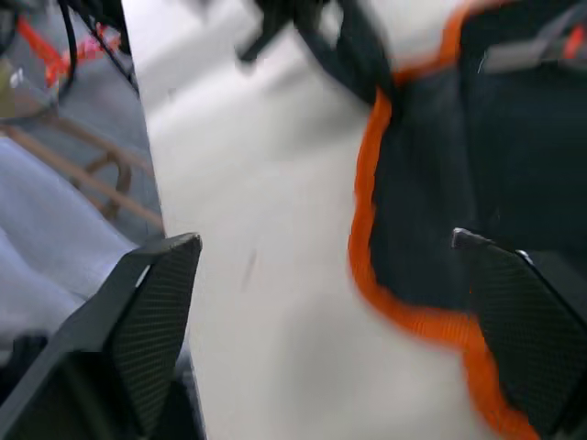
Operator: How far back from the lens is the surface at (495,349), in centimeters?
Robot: Approximately 8.4 cm.
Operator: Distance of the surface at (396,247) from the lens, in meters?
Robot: Approximately 0.154 m.
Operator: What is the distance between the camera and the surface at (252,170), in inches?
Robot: Approximately 8.8 in.
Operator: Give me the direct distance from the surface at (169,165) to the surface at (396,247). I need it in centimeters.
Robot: Approximately 18.0 cm.
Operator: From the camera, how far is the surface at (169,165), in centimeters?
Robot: Approximately 26.2 cm.
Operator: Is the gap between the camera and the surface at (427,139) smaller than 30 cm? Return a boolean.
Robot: True
